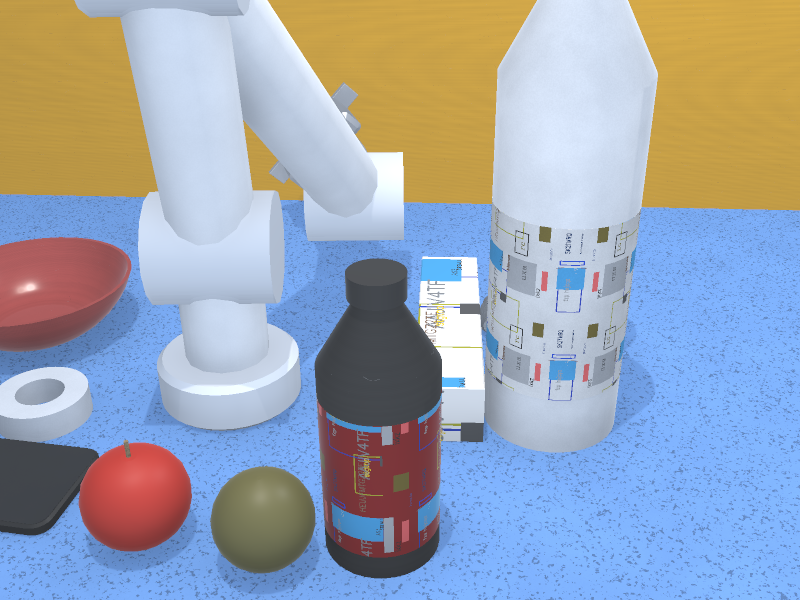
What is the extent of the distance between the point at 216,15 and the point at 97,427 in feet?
0.954

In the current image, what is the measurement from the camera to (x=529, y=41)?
0.478m

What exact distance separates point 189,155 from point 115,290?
0.213m

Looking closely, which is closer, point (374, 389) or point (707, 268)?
point (374, 389)

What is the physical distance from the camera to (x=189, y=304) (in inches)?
22.63

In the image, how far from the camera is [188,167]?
1.667ft

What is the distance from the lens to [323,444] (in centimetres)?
45.8

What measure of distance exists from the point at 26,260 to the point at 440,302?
1.184 feet

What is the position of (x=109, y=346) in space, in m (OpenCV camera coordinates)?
(-0.225, 0.036, 0.693)

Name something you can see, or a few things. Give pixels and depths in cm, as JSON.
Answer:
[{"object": "bottle", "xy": [379, 428], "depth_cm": 43.2}]

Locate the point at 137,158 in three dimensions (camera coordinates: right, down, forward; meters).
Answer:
(-0.326, -0.176, 1.113)

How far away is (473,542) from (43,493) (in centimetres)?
25.4

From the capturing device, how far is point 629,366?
2.168 feet

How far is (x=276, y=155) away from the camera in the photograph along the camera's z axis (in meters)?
0.632

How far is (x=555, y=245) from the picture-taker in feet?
1.656

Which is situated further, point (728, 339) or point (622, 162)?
point (728, 339)

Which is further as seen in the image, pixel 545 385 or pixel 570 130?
pixel 545 385

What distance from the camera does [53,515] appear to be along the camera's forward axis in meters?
0.514
